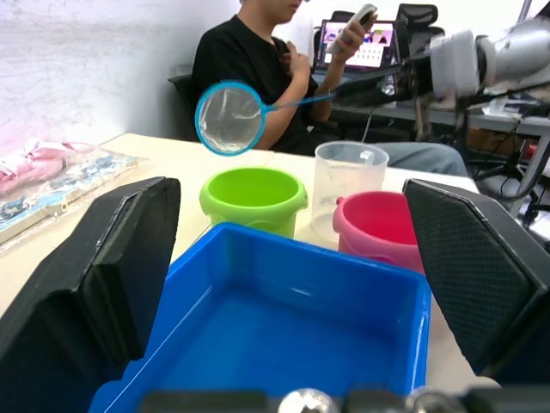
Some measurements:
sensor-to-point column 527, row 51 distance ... 0.26 m
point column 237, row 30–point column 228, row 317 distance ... 0.94 m
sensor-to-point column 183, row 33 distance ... 0.99 m
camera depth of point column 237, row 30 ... 1.00 m
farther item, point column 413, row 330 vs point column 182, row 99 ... point column 182, row 99
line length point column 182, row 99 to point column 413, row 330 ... 0.96 m
